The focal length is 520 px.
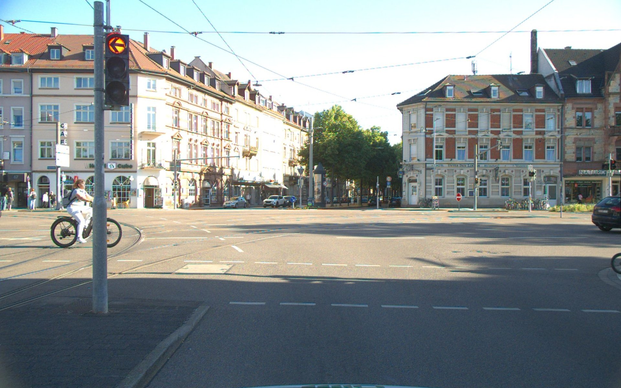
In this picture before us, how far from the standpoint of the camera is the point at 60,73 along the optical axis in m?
56.7

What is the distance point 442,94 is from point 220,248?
49869 millimetres

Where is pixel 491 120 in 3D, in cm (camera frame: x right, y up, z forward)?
(1959, 747, 5809)

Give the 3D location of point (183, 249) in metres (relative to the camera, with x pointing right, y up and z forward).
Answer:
(-3.24, -1.37, 12.83)

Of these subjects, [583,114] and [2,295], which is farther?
[583,114]

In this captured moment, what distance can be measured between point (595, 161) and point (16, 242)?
5903 centimetres

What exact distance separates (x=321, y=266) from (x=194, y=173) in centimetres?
5744

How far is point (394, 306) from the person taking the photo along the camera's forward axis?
7052 mm

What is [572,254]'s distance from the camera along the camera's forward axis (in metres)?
13.0

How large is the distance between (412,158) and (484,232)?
41.0 metres

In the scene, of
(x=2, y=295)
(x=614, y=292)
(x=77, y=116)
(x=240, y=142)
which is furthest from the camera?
(x=240, y=142)

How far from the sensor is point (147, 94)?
57613 millimetres

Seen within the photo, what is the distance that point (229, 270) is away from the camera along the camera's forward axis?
372 inches

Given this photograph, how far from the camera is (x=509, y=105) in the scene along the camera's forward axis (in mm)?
58158

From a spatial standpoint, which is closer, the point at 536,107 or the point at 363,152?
the point at 536,107

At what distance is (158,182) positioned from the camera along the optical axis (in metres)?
57.6

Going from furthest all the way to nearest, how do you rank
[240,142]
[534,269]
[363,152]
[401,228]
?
1. [240,142]
2. [363,152]
3. [401,228]
4. [534,269]

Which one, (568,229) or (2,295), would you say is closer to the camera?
(2,295)

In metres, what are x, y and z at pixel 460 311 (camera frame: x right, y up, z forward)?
(1.88, -1.49, 6.78)

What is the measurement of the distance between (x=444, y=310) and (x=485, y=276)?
311 cm

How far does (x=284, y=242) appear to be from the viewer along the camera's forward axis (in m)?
14.7

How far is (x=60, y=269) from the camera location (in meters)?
9.58

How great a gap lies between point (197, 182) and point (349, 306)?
61.9 metres
